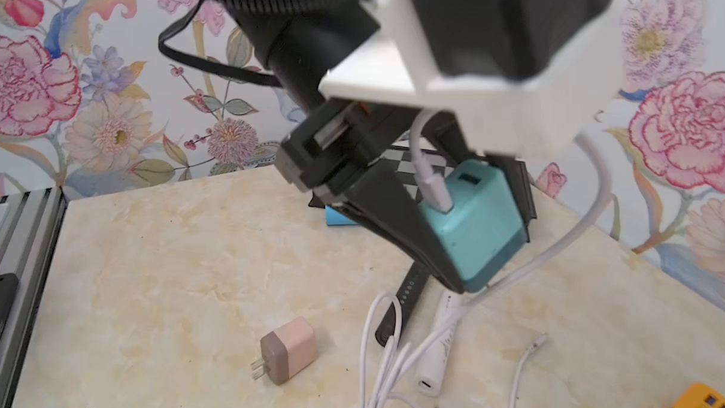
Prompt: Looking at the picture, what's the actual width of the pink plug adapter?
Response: 4.3 centimetres

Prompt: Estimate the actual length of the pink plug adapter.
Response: 7.1 centimetres

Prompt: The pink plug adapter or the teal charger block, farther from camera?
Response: the pink plug adapter

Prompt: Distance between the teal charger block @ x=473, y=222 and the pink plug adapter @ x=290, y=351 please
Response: 24.1 centimetres

